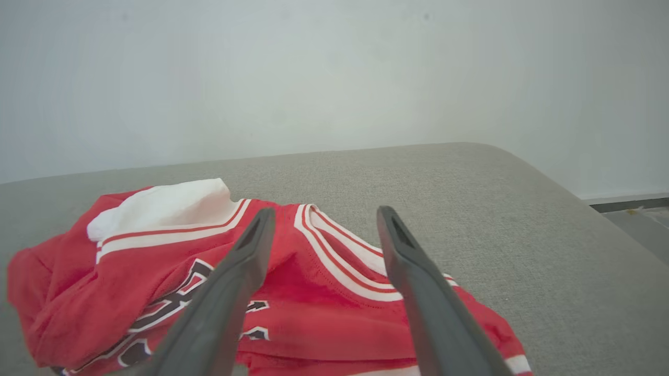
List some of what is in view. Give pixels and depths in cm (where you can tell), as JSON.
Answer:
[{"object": "garment", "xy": [183, 261], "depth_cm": 18.7}, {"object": "floor", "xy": [637, 219]}]

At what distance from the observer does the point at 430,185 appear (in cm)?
33.1

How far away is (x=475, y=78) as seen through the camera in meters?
0.539

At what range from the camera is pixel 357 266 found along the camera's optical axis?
206mm

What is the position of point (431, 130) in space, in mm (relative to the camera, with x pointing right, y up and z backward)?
(225, 182, -597)

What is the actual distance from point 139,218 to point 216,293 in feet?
0.646

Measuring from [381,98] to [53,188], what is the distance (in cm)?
61.0

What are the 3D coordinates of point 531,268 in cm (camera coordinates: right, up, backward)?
(17.3, -5.4, -22.2)

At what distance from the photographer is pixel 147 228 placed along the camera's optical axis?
0.670 feet

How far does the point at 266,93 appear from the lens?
0.539m

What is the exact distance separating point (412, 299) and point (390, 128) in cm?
56.6

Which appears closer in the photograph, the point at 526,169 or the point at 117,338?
the point at 117,338

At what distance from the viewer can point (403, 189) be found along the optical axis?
1.061ft

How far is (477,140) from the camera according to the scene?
0.613 metres

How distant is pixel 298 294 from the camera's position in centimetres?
19.2

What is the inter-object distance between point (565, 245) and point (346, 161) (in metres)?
0.286

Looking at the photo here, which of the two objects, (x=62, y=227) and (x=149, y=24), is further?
(x=149, y=24)

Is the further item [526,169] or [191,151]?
[191,151]
